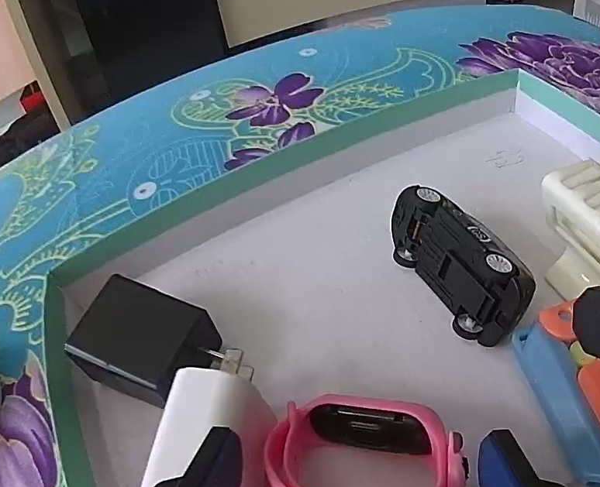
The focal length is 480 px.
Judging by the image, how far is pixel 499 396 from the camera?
154mm

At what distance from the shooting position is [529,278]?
15.4 cm

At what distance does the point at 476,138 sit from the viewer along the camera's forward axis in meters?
0.261

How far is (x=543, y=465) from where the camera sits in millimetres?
133

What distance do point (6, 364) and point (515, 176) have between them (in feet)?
0.957

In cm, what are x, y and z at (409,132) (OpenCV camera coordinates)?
(6.0, -6.3, 25.6)

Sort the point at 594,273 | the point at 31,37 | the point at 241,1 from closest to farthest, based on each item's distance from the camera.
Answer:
the point at 594,273
the point at 31,37
the point at 241,1

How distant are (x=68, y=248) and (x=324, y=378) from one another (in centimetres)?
17.7

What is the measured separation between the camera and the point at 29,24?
0.755 metres

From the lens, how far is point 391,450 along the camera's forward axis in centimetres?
14.0

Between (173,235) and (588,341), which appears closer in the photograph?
(588,341)

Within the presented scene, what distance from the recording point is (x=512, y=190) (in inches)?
8.95

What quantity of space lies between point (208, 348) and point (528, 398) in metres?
0.124

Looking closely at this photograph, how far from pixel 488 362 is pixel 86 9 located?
47.10 inches

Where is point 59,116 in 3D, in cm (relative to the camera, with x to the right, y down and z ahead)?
(-49.9, -27.4, 87.3)

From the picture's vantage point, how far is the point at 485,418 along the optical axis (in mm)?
150

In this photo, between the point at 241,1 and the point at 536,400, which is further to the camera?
the point at 241,1

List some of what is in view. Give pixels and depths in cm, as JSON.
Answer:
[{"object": "toy car", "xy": [460, 265], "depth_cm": 16.9}, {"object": "tray", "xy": [595, 118], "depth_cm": 22.0}]
